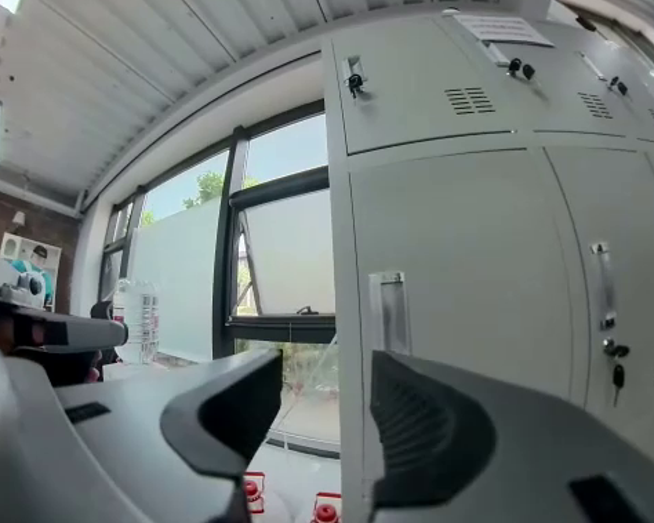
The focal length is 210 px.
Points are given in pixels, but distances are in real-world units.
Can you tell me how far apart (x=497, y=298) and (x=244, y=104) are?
176.4cm

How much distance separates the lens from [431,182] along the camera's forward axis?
238 mm

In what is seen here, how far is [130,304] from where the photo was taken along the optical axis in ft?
2.57

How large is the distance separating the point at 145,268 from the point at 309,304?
1.82 metres

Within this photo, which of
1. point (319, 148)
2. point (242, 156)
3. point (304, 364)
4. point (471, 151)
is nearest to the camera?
point (471, 151)

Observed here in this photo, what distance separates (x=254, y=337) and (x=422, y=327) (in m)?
1.08

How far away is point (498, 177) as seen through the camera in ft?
0.69

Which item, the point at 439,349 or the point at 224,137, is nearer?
the point at 439,349

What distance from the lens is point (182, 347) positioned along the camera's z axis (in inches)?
53.80

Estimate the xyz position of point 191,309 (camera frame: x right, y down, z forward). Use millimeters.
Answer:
(-1009, 371, 1376)

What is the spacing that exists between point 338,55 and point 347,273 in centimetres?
47.3

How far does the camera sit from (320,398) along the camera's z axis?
3.520 ft

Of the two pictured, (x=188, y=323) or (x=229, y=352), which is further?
(x=188, y=323)

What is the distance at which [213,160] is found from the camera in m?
1.58

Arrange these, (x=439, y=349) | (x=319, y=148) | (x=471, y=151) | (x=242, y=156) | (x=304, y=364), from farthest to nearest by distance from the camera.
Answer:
1. (x=242, y=156)
2. (x=319, y=148)
3. (x=304, y=364)
4. (x=471, y=151)
5. (x=439, y=349)

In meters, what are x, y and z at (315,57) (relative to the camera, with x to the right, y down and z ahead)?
(-0.067, -1.283, 0.976)

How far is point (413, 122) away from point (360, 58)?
0.22 m

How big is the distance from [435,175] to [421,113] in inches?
4.52

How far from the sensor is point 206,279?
4.446 feet

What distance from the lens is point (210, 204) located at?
146.9 centimetres

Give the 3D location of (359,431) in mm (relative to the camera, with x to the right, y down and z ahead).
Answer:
(39, 204, 212)

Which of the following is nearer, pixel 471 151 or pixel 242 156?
pixel 471 151

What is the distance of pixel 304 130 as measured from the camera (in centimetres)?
133.1
